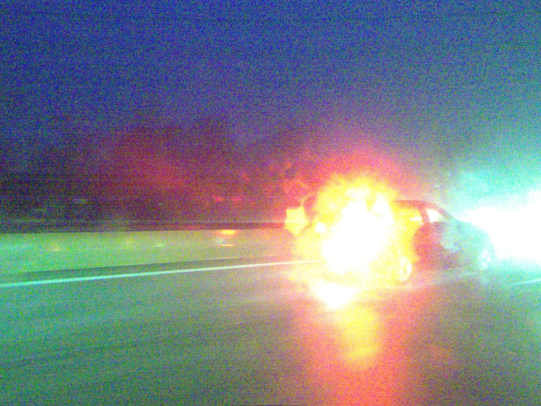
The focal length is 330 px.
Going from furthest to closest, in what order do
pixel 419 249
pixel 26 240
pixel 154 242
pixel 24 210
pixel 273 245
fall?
pixel 24 210 → pixel 154 242 → pixel 26 240 → pixel 419 249 → pixel 273 245

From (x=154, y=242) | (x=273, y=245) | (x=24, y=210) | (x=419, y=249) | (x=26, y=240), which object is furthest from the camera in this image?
(x=24, y=210)

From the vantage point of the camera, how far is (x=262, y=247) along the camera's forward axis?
5.45 metres

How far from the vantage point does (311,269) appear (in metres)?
5.57

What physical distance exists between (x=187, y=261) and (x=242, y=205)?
10.6 ft

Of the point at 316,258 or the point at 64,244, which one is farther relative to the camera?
the point at 64,244

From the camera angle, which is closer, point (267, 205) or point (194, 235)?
point (267, 205)

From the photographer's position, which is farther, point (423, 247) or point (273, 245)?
point (423, 247)

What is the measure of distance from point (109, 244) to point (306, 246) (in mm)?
5168

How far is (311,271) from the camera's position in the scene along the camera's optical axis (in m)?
5.56

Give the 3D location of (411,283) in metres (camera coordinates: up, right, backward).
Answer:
(-1.52, 2.78, -6.58)

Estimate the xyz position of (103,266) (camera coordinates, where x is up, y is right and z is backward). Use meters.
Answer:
(-1.41, -3.86, -7.66)

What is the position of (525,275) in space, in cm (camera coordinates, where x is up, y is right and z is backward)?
(-153, 555, -728)

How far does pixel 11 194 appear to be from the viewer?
23541 millimetres

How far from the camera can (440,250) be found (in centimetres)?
712

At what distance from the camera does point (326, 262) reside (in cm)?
562

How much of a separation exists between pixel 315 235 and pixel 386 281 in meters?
2.05

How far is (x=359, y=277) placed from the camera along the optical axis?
22.3 feet

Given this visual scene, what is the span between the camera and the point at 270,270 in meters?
5.06

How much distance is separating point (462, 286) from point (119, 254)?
743 cm

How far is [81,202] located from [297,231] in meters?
40.7

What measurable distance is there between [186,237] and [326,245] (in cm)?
458

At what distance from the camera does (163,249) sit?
849 centimetres
